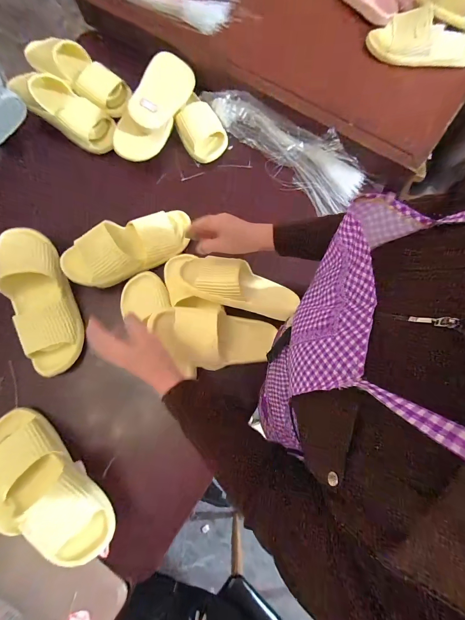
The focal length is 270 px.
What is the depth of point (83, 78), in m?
0.627
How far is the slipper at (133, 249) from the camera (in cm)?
56.0
